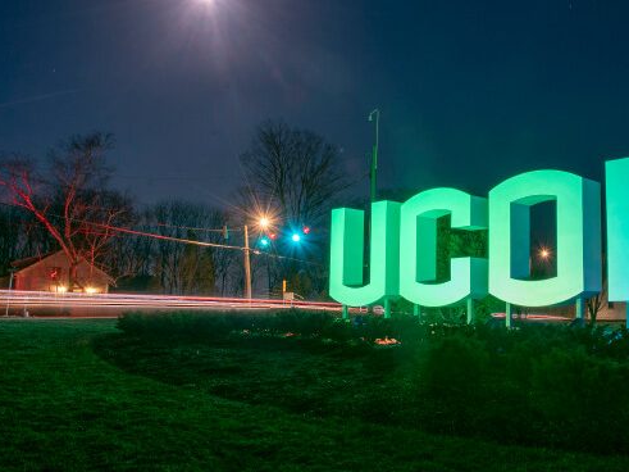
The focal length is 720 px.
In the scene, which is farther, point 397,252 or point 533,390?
point 397,252

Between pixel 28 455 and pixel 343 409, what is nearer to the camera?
pixel 28 455

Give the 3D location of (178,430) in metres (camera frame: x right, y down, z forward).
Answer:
(-1.27, 1.85, 7.16)

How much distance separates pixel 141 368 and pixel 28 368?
154 cm

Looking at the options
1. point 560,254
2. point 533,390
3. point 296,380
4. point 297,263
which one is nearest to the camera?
point 533,390

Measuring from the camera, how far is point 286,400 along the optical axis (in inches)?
342

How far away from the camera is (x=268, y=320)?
55.1 feet

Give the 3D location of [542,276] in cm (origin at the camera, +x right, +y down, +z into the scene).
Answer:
(1343, 239, 4109)

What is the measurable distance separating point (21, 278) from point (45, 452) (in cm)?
5293

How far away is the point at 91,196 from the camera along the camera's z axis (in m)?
43.3

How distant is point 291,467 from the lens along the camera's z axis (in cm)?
574

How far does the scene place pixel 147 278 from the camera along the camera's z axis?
62244 millimetres

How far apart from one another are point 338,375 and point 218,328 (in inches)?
263

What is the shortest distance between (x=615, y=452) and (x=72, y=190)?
3860cm

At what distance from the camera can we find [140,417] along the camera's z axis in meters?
7.76

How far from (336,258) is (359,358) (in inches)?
331

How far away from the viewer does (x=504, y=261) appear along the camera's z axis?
51.8ft

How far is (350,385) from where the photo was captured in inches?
367

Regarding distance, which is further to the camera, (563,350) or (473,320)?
(473,320)

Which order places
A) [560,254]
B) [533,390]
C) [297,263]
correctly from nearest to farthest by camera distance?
[533,390] → [560,254] → [297,263]

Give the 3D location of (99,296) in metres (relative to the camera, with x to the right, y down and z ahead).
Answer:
(-8.95, 2.58, 32.32)

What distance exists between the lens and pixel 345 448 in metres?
6.37

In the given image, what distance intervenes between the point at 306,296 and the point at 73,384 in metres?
33.1
